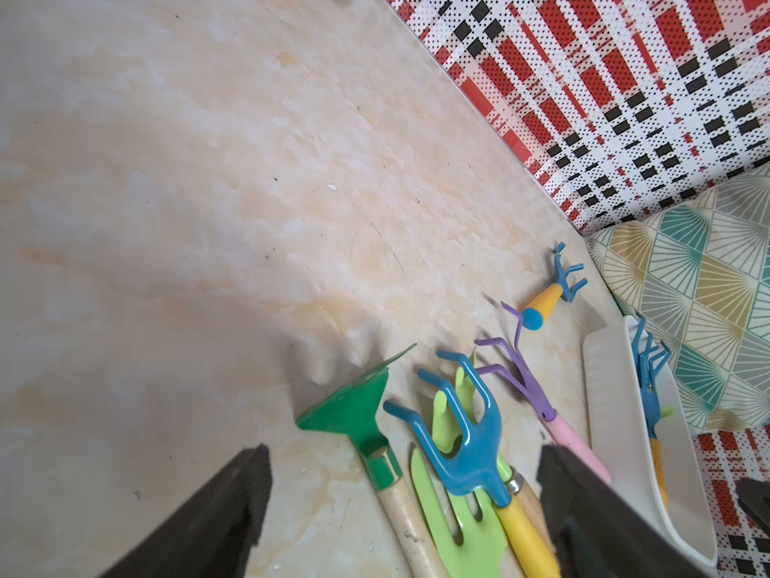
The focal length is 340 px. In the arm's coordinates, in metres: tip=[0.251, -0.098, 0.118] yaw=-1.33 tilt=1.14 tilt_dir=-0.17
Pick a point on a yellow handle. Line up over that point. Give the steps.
Yellow handle: pixel (529, 551)
Where the gripper would land: (253, 471)
Offset right in the picture: about 0.202 m
Offset up in the picture: about -0.046 m
Picture right, in the arm's axes = (cos(yaw), sin(yaw)) = (cos(-1.33), sin(-1.33)) = (0.238, -0.971)
Picture up, in the arm's axes = (-sin(yaw), cos(yaw)) = (0.971, 0.238)
Move = offset right * picture right + offset up * picture up = 0.202 * (0.238, -0.971) + (-0.046) * (0.971, 0.238) = (0.003, -0.207) m
Target = tip + move = (0.251, -0.098) + (0.003, -0.207) = (0.254, -0.305) m
Distance to move = sqrt(0.003^2 + (-0.207)^2) = 0.207 m
Lined up already (within 0.02 m)? 0.207 >= 0.02, so no
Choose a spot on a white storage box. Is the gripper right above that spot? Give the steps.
White storage box: pixel (616, 416)
Where the gripper would land: (253, 471)
Offset right in the picture: about 0.385 m
Offset up in the picture: about 0.055 m
Picture right, in the arm's axes = (cos(yaw), sin(yaw)) = (cos(-1.33), sin(-1.33)) = (0.238, -0.971)
Picture up, in the arm's axes = (-sin(yaw), cos(yaw)) = (0.971, 0.238)
Move = offset right * picture right + offset up * picture up = 0.385 * (0.238, -0.971) + 0.055 * (0.971, 0.238) = (0.145, -0.361) m
Target = tip + move = (0.251, -0.098) + (0.145, -0.361) = (0.396, -0.459) m
Distance to move = sqrt(0.145^2 + (-0.361)^2) = 0.389 m
Lined up (within 0.02 m)? 0.389 >= 0.02, so no
